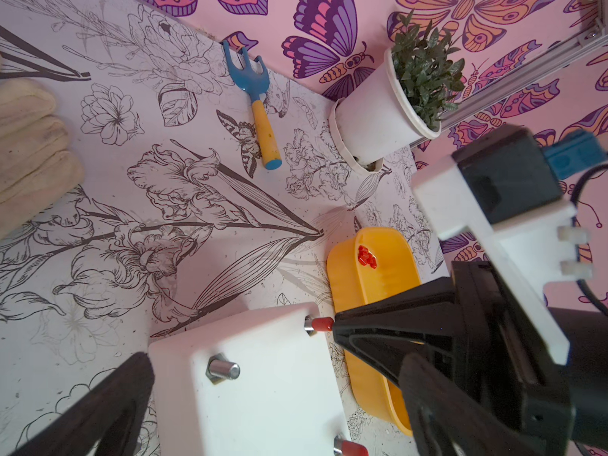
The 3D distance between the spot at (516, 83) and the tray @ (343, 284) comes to 66.8 centimeters.
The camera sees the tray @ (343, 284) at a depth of 36.1 centimeters.
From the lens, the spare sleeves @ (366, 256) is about 46.6 centimeters away.
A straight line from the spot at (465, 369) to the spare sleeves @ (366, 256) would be 33.1 centimeters long.
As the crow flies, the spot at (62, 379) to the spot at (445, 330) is 25.5 centimeters.
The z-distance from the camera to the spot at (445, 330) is 13.9 centimeters.
